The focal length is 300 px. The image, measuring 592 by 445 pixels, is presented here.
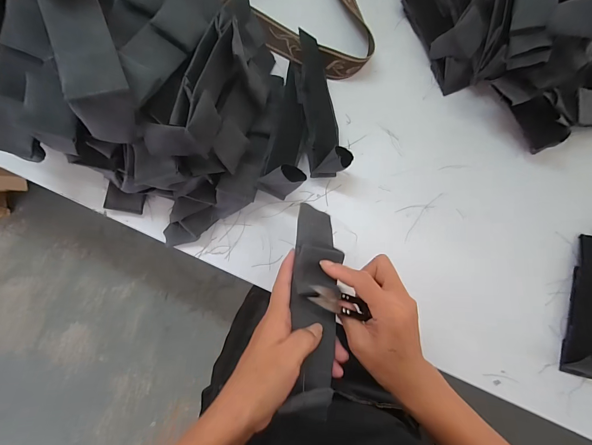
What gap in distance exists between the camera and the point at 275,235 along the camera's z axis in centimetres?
40.5

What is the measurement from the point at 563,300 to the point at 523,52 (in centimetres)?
35.1

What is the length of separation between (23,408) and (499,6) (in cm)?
184.9

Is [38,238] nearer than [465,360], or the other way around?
[465,360]

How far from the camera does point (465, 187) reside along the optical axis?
443 mm

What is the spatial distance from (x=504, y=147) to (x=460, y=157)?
7.6 cm

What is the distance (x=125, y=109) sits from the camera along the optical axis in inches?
10.01

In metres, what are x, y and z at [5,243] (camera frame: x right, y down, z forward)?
(-1.126, 0.082, 1.159)

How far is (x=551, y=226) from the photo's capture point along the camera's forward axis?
457mm

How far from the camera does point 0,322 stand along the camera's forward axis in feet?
3.77

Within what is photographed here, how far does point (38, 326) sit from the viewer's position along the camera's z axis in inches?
44.90

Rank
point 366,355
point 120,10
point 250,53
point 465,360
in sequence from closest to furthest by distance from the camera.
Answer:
point 366,355 → point 120,10 → point 250,53 → point 465,360

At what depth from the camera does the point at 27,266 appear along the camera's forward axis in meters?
1.16

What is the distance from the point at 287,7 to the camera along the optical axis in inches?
17.24

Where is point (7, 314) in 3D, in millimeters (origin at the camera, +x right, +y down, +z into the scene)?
(-1112, 354, 1152)

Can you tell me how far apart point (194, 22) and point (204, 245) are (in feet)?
0.84

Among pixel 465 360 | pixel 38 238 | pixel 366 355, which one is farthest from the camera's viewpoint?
pixel 38 238

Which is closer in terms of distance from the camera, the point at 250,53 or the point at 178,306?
the point at 250,53

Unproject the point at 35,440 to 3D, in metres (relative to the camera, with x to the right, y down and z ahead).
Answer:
(-1.035, 0.863, 1.184)

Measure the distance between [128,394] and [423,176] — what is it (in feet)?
4.31

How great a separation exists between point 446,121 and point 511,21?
136mm

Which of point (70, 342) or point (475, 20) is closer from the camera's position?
point (475, 20)

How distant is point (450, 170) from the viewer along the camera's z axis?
1.453ft
